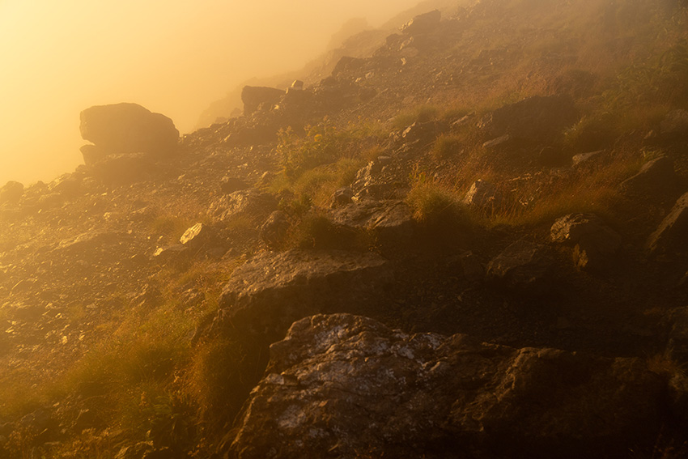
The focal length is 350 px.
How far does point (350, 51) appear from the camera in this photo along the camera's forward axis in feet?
100

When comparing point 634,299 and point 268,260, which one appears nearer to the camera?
point 634,299

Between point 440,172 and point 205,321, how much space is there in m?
6.12

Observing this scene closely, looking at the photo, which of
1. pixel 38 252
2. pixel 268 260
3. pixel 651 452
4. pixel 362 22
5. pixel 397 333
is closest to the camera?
pixel 651 452

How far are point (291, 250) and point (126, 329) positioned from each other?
3940mm

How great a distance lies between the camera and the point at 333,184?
987 centimetres

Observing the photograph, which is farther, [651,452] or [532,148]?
[532,148]

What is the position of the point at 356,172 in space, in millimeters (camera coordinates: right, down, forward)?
(365, -1670, 10211)

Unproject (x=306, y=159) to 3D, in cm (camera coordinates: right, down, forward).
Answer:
(-131, -243, 1224)

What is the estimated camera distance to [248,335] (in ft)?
15.6

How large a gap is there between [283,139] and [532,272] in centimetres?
1165

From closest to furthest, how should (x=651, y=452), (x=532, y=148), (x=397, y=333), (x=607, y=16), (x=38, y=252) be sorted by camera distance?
1. (x=651, y=452)
2. (x=397, y=333)
3. (x=532, y=148)
4. (x=38, y=252)
5. (x=607, y=16)

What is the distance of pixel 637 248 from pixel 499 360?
2.97 meters

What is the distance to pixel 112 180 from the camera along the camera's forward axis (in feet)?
53.7

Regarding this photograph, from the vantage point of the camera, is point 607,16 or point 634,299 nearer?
point 634,299

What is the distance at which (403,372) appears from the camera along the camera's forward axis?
11.6ft

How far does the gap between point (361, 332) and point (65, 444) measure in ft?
13.6

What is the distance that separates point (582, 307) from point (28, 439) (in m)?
7.36

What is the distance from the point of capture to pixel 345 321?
4098 mm

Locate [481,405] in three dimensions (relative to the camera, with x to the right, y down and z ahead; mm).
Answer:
(1226, 1570, 3141)

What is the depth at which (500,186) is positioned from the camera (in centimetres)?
694

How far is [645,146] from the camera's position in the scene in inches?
259

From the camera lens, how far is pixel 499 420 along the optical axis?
3.01 meters
